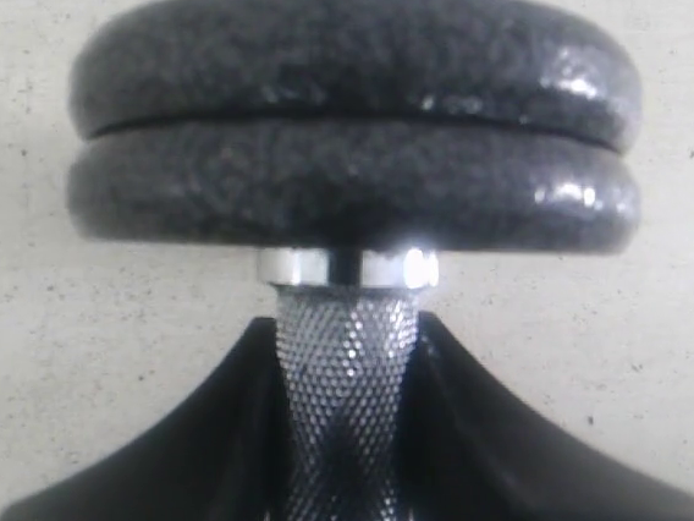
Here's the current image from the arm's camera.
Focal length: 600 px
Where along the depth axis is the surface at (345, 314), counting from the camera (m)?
0.093 m
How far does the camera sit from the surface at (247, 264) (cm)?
16.1 cm
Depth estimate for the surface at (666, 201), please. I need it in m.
0.190 m
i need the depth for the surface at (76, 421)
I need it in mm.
149 mm
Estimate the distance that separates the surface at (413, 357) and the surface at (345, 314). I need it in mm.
16 mm
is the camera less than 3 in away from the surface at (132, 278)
no
